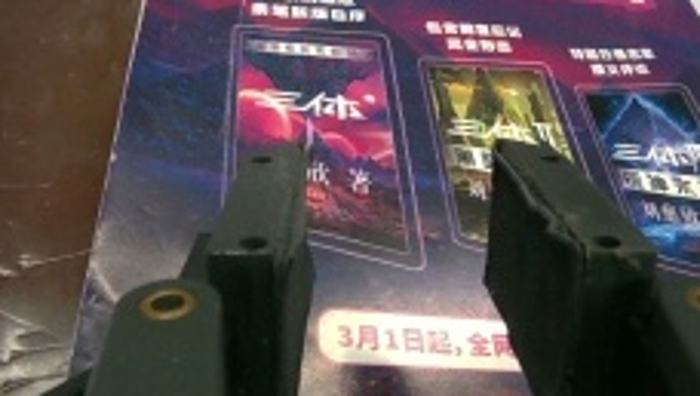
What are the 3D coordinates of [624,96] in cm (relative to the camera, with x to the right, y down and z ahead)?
(7.8, -2.9, 18.9)

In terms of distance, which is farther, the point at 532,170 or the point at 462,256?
the point at 462,256

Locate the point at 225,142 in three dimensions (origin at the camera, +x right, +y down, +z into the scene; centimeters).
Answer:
(-2.7, -1.2, 14.5)

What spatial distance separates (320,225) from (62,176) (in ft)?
0.175

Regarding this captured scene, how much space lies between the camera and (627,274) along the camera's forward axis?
0.236 ft

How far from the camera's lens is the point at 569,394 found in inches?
3.07

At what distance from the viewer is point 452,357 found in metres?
0.131

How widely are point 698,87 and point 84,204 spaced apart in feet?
0.578

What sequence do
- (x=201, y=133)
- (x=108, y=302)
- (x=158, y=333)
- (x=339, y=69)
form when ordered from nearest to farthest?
(x=158, y=333) < (x=108, y=302) < (x=201, y=133) < (x=339, y=69)

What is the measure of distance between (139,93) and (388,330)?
2.88 inches

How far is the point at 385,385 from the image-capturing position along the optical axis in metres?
0.124

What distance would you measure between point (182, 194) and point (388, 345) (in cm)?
5.0

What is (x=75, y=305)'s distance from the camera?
0.397 ft

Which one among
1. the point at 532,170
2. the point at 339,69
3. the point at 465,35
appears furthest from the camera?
the point at 465,35

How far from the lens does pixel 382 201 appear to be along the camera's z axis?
147mm

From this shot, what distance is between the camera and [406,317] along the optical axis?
0.133 m

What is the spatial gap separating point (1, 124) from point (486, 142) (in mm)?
110

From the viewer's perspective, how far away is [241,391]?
0.076 m

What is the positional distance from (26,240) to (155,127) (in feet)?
0.110

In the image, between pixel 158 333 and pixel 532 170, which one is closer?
pixel 158 333

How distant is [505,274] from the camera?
0.095 m

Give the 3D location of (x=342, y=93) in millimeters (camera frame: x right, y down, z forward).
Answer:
(-2, -26, 161)

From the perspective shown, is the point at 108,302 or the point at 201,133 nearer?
the point at 108,302
